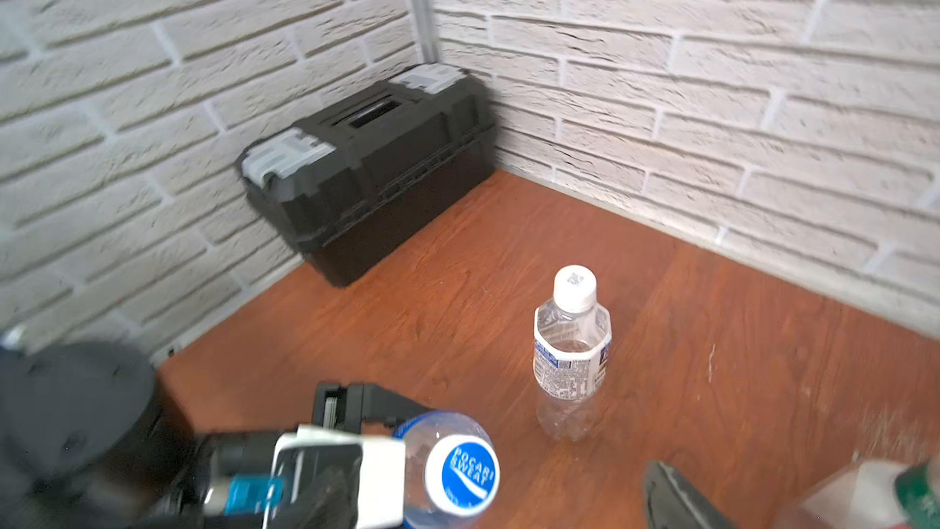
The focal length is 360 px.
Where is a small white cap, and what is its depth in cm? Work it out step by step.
Position in the image: (574, 285)
Edge pixels: (574, 313), (576, 265)
Size in the image = sqrt((576 - 574)^2 + (313 - 265)^2) = 48 px
True size ≈ 3.8 cm
Distance = focal length * true size / size in the image = 360 * 3.8 / 48 = 28.5 cm
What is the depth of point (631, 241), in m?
0.574
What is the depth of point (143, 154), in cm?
46.1
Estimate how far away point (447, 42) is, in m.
0.704
